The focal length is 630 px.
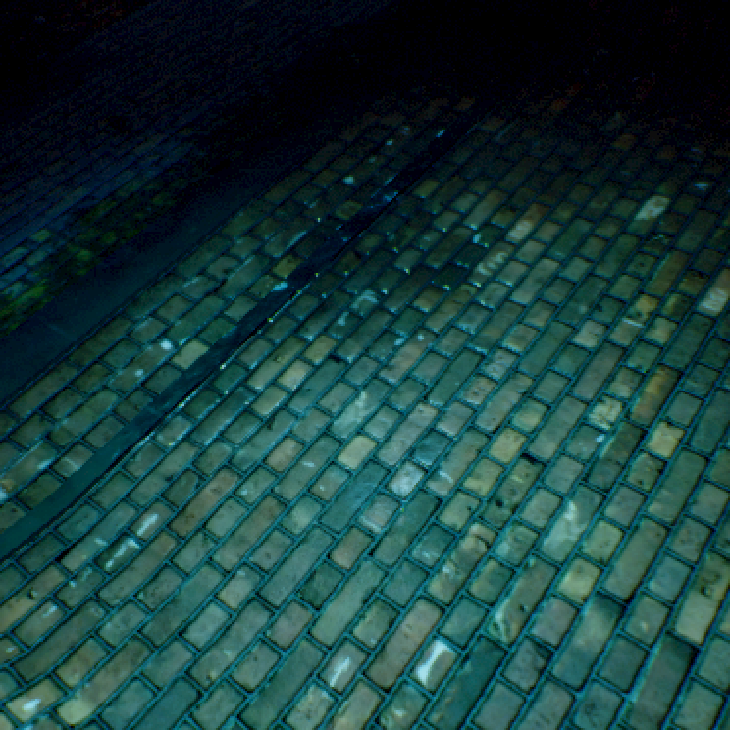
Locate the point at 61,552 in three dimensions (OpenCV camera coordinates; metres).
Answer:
(-0.92, 0.57, 1.77)

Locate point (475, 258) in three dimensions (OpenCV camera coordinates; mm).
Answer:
(420, -394, 2589)

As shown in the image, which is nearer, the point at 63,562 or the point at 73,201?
the point at 63,562

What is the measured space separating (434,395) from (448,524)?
0.49 meters

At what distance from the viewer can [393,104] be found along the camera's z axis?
338 centimetres

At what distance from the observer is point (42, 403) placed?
7.15ft

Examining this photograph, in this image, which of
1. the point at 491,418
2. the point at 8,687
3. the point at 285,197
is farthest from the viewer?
the point at 285,197

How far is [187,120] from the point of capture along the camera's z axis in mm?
3386

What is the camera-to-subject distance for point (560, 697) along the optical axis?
58.8 inches

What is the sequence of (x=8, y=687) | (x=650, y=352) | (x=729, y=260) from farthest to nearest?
(x=729, y=260), (x=650, y=352), (x=8, y=687)

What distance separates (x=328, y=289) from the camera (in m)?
2.51

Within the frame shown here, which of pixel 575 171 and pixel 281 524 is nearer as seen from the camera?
pixel 281 524

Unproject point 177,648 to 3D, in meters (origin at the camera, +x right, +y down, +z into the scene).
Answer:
(-0.51, 0.77, 1.57)

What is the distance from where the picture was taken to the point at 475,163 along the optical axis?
9.84 feet

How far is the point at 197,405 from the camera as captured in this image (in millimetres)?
2148

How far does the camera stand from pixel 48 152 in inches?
128

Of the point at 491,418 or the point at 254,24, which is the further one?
the point at 254,24

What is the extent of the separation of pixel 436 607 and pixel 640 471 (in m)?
0.76

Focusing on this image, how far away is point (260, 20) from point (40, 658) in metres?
3.78

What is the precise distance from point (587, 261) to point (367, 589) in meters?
1.55

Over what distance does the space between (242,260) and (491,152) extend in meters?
1.24

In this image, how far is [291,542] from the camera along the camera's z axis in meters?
1.79

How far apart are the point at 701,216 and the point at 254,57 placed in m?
2.49
